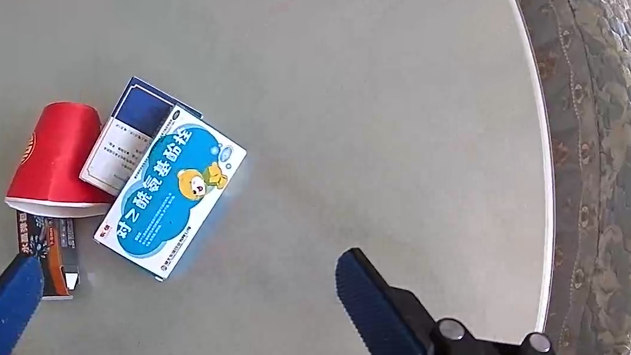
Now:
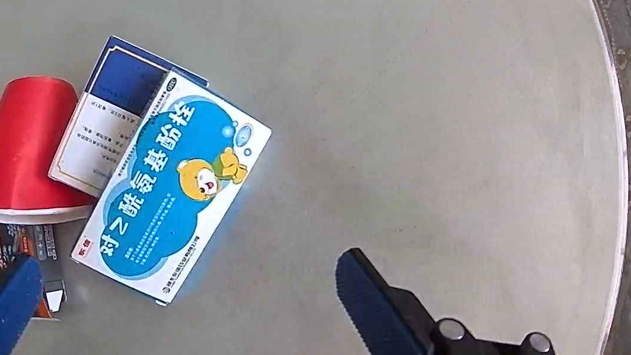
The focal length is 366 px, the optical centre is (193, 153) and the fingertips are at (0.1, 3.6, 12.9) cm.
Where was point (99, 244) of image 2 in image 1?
[116, 229]
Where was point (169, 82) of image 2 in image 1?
[174, 113]
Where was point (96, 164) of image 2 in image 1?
[116, 171]
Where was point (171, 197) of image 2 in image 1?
[171, 196]
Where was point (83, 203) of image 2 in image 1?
[104, 200]
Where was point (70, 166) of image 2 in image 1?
[97, 171]
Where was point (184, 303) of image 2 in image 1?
[177, 280]
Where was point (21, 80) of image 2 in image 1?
[58, 104]
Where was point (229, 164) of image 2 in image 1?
[214, 174]
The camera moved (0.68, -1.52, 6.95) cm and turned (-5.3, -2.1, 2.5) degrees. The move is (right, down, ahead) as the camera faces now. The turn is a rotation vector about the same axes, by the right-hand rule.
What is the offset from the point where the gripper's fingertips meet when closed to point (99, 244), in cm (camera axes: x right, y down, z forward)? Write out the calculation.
In image 1: (116, 229)
Lens distortion: small
With the camera's turn undone = (116, 229) rotated by (5.3, 2.1, -2.5) degrees = (134, 197)
Shift in y = 197 - 244 = -47 px
Pixels from centre = 197 - 153 = 44 px
Depth = (focal length * move down - pixels from centre * move ahead) / shift = (366 * (-1.52) - 44 * 6.95) / (-47) = (-556.32 - 305.8) / (-47) = -862.12 / (-47) = 18.3 cm
Right of the camera ≈ -4.9 cm
Down from the camera ≈ 4.8 cm
Offset = (right, down, depth) - fingertips = (-4.9, 4.8, 18.3) - (0.1, 3.6, 12.9) = (-5.0, 1.2, 5.4) cm
Would closing now pinch that exact spot? no
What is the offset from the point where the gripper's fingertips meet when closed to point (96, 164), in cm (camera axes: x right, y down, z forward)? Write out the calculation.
In image 1: (116, 171)
Lens distortion: small
With the camera's turn undone = (116, 171) rotated by (5.3, 2.1, -2.5) degrees = (130, 140)
Shift in x = 130 - 96 = 34 px
Pixels from centre = 130 - 193 = -63 px
Depth = (focal length * move right - pixels from centre * move ahead) / shift = (366 * 0.68 - (-63) * 6.95) / 34 = (248.88 - (-437.85)) / 34 = 686.73 / 34 = 20.2 cm
Right of the camera = (x - centre x) * depth / focal length = (96 - 193) * 20.2 / 366 = -5.4 cm
Down from the camera = (y - centre y) * depth / focal length = (164 - 153) * 20.2 / 366 = 0.6 cm
Offset = (right, down, depth) - fingertips = (-5.4, 0.6, 20.2) - (0.1, 3.6, 12.9) = (-5.5, -3.0, 7.3) cm
Would closing now pinch that exact spot? no
